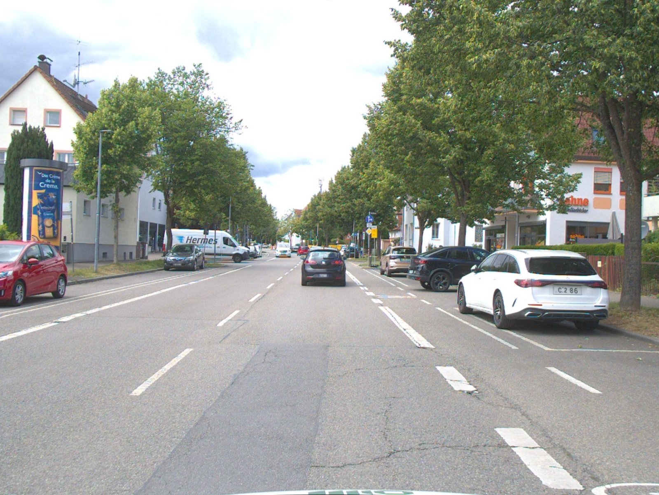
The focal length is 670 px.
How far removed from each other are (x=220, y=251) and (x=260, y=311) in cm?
4182

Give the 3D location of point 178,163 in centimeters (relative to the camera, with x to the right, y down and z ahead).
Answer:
(-958, -503, 4206)

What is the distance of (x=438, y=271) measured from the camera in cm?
2374

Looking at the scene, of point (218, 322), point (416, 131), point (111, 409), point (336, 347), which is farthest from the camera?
point (416, 131)

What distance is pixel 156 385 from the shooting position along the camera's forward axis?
7.19 metres

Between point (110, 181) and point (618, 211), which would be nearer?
point (110, 181)

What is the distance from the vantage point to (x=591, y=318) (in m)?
12.1

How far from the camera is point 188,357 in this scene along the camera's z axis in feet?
29.8

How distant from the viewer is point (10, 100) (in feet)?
133

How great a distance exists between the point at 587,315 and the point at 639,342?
2.90 feet

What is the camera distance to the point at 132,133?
32255 mm

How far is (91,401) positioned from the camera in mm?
6531

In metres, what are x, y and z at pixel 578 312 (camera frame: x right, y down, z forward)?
(4.41, 1.10, 11.83)

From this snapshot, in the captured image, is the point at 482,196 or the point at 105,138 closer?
the point at 482,196

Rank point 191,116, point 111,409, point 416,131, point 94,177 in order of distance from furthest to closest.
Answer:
point 191,116 > point 94,177 > point 416,131 > point 111,409

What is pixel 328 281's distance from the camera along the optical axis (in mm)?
25018

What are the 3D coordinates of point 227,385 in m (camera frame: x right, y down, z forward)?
(-1.12, 1.46, 7.35)

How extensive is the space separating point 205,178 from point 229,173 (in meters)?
4.44

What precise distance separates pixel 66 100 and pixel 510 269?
34964 mm

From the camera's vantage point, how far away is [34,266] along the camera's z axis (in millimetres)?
16647

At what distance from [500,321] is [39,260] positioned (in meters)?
11.2

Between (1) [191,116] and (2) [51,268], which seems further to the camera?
(1) [191,116]

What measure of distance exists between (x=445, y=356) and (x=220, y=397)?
12.5 feet
